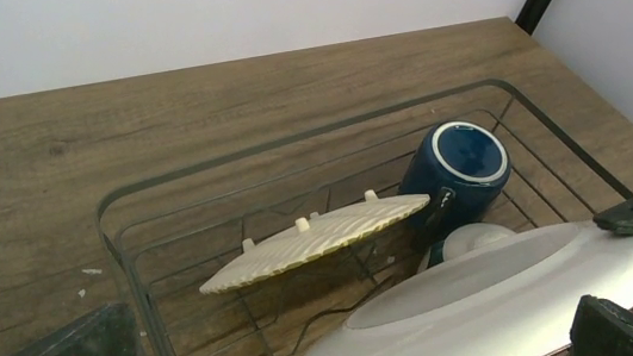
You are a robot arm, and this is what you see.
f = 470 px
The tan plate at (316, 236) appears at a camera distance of 287 mm.
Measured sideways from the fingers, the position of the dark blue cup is 93 mm to the right.
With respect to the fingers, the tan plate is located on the left.
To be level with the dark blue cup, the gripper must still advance 294 mm.
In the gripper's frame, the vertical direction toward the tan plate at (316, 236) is down.
